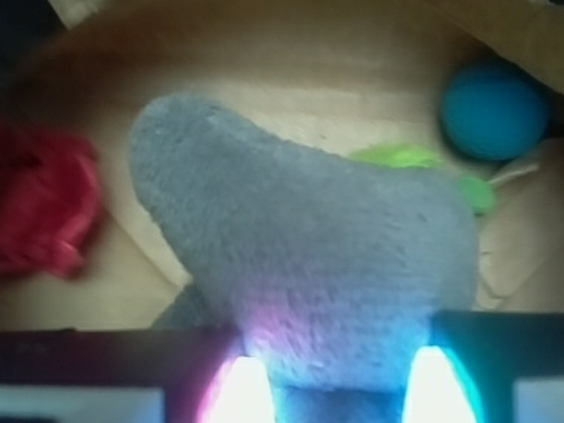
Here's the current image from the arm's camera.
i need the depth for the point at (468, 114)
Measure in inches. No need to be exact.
7 inches
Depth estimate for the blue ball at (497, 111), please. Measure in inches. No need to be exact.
7 inches
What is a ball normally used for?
A ball is normally used for play or sport, such as throwing and catching.
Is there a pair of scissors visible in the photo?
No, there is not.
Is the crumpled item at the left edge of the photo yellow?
No, it is red.
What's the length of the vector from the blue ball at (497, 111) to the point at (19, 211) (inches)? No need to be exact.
7 inches
